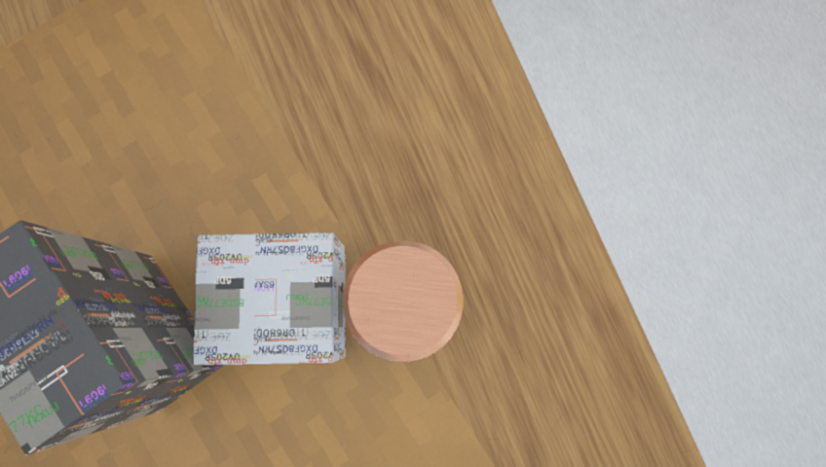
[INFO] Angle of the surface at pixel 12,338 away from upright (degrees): 90 deg
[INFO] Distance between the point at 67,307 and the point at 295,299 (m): 0.135 meters
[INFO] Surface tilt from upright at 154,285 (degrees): 0 deg
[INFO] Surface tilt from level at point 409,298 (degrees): 0 deg
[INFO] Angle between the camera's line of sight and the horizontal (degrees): 81 deg
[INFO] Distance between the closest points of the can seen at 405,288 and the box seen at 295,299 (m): 0.010 meters
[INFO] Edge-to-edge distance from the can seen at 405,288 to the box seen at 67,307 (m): 0.109 meters
